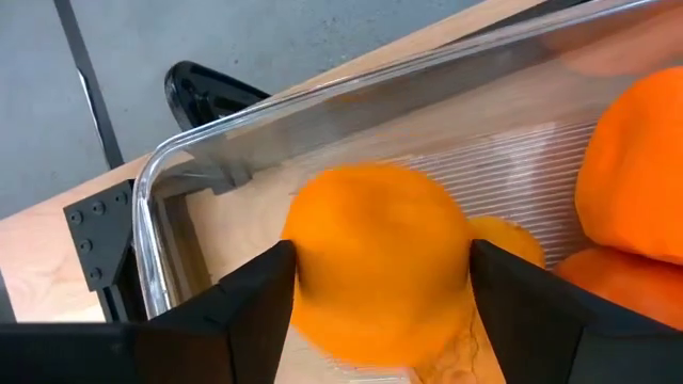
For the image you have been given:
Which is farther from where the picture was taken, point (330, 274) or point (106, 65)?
point (106, 65)

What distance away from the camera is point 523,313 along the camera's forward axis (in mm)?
76

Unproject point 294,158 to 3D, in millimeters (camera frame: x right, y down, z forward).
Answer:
(-32, -24, 220)

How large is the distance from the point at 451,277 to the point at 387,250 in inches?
0.81

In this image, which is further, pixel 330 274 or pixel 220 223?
pixel 220 223

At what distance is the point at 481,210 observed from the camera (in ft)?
0.64

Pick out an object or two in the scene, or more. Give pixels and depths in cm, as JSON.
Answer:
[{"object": "orange fruit", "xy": [372, 255], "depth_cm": 9.5}]

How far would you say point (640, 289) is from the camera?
133mm

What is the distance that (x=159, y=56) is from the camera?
119.3 centimetres

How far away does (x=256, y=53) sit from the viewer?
1.07 m

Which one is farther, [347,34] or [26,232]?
[347,34]

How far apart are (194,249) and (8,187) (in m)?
1.73

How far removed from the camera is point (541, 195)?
0.19 m

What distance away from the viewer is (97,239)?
0.25 meters

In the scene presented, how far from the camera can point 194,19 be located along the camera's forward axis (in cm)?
114.4

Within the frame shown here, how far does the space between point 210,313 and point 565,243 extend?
0.614ft

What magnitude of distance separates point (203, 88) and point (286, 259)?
0.16 metres

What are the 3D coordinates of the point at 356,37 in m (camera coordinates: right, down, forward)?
(0.035, -0.453, 0.986)
